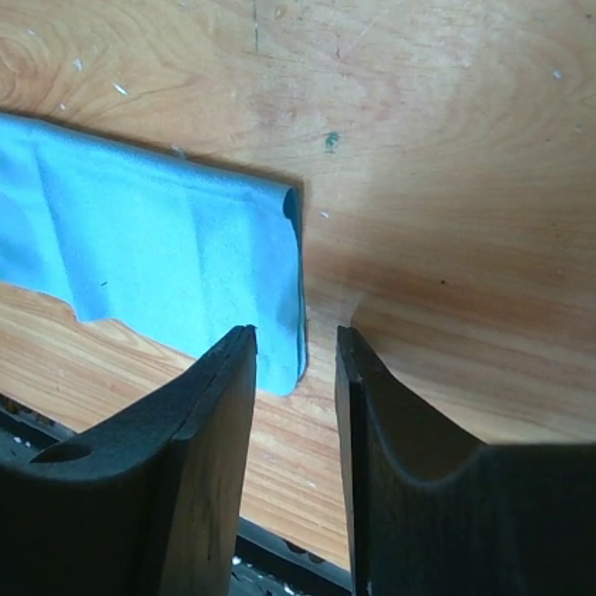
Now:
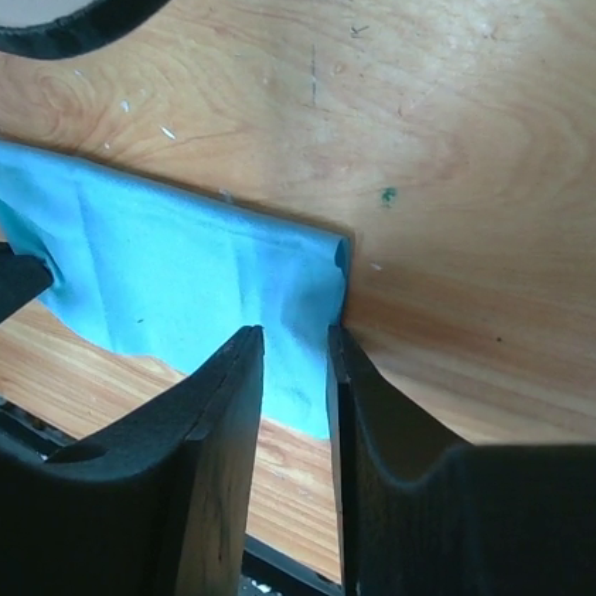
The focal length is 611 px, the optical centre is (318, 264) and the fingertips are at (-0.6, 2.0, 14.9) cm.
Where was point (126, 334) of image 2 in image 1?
[90, 299]
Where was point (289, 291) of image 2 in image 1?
[244, 246]
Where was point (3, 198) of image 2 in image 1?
out of view
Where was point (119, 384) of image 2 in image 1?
[86, 356]
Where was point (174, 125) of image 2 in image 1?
[126, 81]
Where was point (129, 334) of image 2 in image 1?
[93, 299]
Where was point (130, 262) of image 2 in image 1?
[91, 224]
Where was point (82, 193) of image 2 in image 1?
[40, 154]
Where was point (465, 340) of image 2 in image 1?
[411, 285]
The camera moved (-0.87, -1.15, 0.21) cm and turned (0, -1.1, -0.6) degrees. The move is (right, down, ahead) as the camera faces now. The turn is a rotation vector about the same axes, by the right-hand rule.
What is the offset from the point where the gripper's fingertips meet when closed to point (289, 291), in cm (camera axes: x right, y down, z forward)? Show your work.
In image 1: (244, 246)
Lens distortion: small
Without the rotation = (244, 246) rotated by (0, 1.1, 0.6) degrees = (256, 245)
Shift in y = 245 - 291 = -46 px
Pixels from centre = 245 - 264 = -19 px
Depth = (focal length * move down - pixels from centre * move ahead) / shift = (611 * (-1.15) - (-19) * 0.21) / (-46) = (-702.65 - (-3.99)) / (-46) = -698.66 / (-46) = 15.2 cm
Right of the camera = (x - centre x) * depth / focal length = (289 - 318) * 15.2 / 611 = -0.7 cm
Down from the camera = (y - centre y) * depth / focal length = (291 - 264) * 15.2 / 611 = 0.7 cm
Offset = (right, down, depth) - fingertips = (-0.7, 0.7, 15.2) - (-0.6, 2.0, 14.9) = (-0.1, -1.3, 0.3) cm
Between the fingers? maybe
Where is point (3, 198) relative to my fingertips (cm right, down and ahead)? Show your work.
In image 1: out of view, so can't triangulate
Estimated depth ≈ 19.2 cm
Right of the camera = (x - centre x) * depth / focal length = (3 - 318) * 19.2 / 611 = -9.9 cm
Down from the camera = (y - centre y) * depth / focal length = (198 - 264) * 19.2 / 611 = -2.1 cm
Offset = (right, down, depth) - fingertips = (-9.9, -2.1, 19.2) - (-0.6, 2.0, 14.9) = (-9.3, -4.1, 4.3) cm
Between the fingers? no
